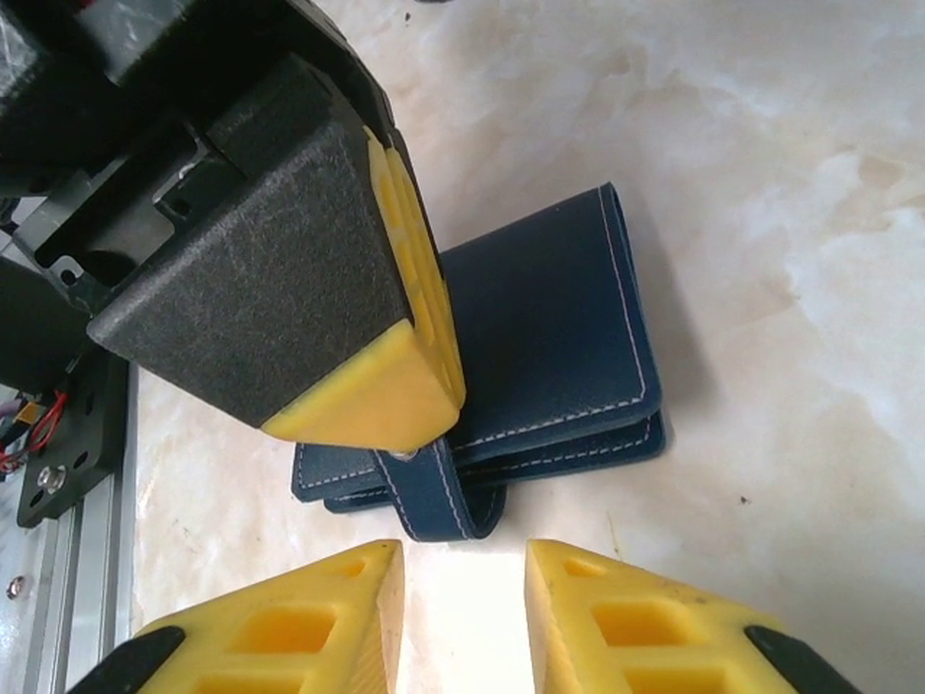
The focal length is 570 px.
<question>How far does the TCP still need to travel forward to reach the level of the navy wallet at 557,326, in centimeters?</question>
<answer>About 6.1 centimeters</answer>
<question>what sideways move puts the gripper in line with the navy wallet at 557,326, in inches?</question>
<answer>0.9 inches right</answer>
